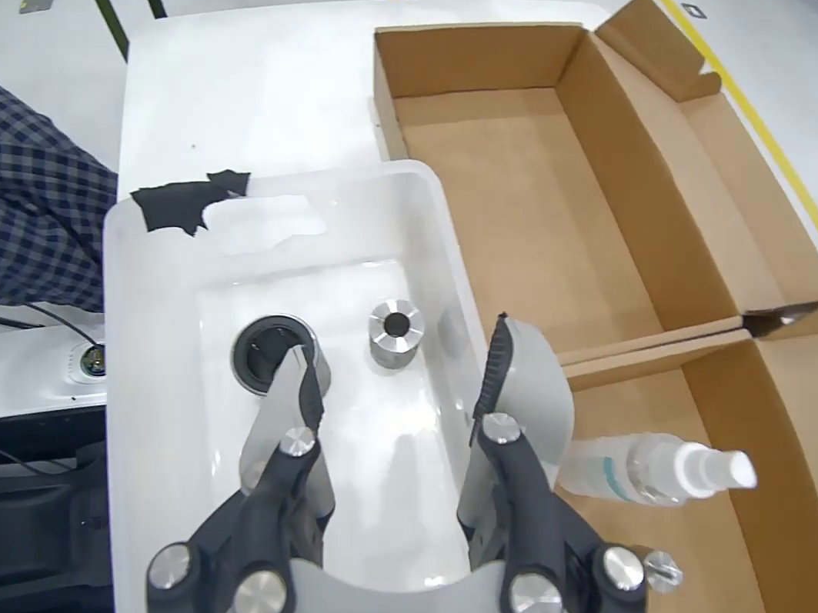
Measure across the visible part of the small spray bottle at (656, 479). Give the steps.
Physical size ≈ 3.8 cm
Edges: (656, 433), (656, 505)
Apparent size = 505 − 433 = 72 px
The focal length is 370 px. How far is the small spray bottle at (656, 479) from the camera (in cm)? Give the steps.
Distance from the camera = focal length × physical size / apparent size = 370 × 3.8 / 72 = 19.5 cm
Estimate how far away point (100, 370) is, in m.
0.47
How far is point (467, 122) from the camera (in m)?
0.37
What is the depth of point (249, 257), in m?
0.27
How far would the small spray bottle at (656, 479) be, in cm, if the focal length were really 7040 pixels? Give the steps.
Distance from the camera = focal length × physical size / apparent size = 7040 × 3.8 / 72 = 371.6 cm
